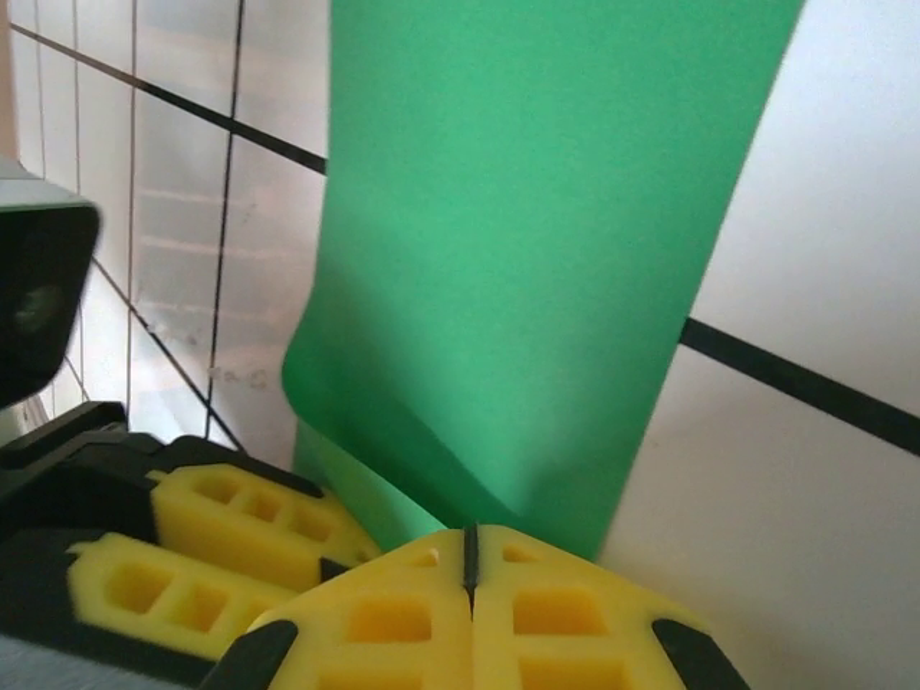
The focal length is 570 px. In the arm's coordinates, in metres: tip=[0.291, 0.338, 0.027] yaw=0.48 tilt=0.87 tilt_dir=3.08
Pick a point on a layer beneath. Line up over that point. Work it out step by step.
Layer beneath: pixel (548, 216)
Spot straight below the gripper: (527, 536)
Error right in the picture ≈ 0.008 m
Error up in the picture ≈ 0.056 m
Picture right, in the arm's axes = (cos(yaw), sin(yaw)) = (cos(0.48), sin(0.48)) = (0.887, 0.462)
Picture up, in the arm's axes = (-sin(yaw), cos(yaw)) = (-0.462, 0.887)
Move = error right × picture right + error up × picture up = 0.008 × (0.887, 0.462) + 0.056 × (-0.462, 0.887) = (-0.019, 0.053) m
Target = tip + move = (0.291, 0.338) + (-0.019, 0.053) = (0.272, 0.391) m
Distance to move = √((-0.019)² + 0.053²) = 0.056 m
Already lined up (within 0.02 m)? 0.056 ≥ 0.02, so no
